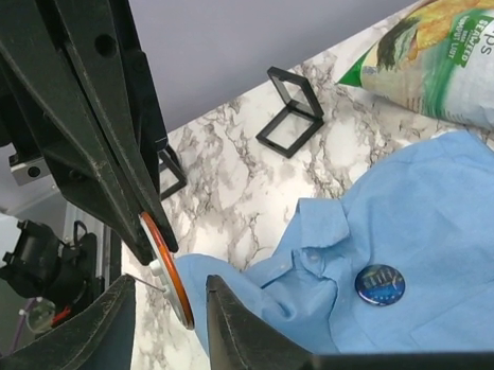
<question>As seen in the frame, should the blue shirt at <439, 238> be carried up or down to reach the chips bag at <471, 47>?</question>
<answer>up</answer>
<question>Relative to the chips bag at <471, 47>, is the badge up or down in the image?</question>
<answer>down</answer>
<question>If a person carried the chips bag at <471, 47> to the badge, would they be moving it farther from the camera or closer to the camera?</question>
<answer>closer</answer>
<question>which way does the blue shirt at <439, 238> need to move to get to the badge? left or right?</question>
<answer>left</answer>
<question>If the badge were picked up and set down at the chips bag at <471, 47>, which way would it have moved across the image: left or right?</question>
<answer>right</answer>
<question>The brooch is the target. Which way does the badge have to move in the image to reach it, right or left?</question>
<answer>right</answer>
